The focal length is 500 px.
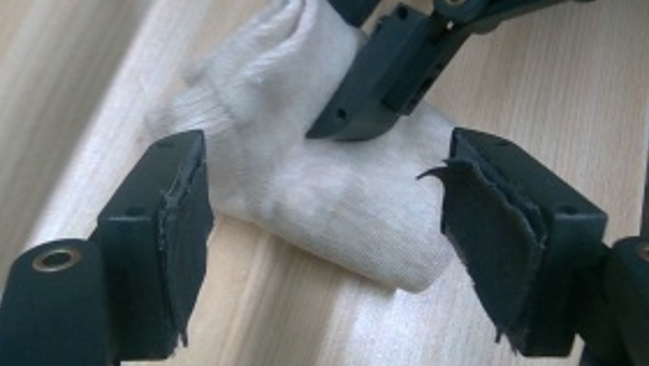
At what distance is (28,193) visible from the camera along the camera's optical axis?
137mm

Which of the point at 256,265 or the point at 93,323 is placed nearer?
the point at 93,323

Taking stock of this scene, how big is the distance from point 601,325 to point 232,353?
9.4 cm

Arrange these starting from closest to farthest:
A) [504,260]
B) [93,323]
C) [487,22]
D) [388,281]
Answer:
[93,323]
[504,260]
[487,22]
[388,281]

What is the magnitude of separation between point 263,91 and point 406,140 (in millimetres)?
43

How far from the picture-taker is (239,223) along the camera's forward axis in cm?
14.7

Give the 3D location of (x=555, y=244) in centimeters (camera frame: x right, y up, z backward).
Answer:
(3.1, -0.8, -7.0)

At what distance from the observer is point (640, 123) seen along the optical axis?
18.4 centimetres

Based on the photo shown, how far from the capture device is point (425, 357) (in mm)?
146

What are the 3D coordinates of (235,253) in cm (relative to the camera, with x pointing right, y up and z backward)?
(-2.6, -2.0, -14.4)

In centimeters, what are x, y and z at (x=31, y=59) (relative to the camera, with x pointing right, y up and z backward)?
(-9.0, 3.8, -14.8)

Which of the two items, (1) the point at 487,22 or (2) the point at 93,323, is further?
(1) the point at 487,22

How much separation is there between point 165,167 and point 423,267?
0.070 metres

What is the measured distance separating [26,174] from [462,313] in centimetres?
13.3

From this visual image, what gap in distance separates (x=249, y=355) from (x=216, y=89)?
7.3 cm

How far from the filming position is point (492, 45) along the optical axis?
18.2 cm

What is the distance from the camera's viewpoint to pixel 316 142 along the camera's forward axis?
13.2 centimetres

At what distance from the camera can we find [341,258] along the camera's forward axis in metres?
0.138

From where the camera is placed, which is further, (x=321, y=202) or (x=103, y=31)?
(x=103, y=31)

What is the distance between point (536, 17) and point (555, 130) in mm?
45

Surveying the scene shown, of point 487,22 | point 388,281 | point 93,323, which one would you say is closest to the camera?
point 93,323

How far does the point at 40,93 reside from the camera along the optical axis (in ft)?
0.478

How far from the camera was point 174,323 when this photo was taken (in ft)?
0.270
